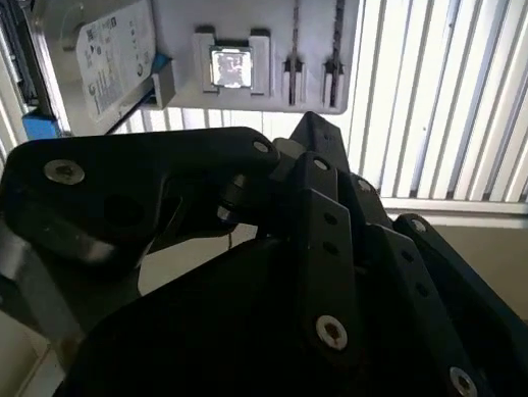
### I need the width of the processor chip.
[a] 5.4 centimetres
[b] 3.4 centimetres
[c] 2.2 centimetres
[b]

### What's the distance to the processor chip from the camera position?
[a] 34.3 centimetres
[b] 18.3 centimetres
[a]

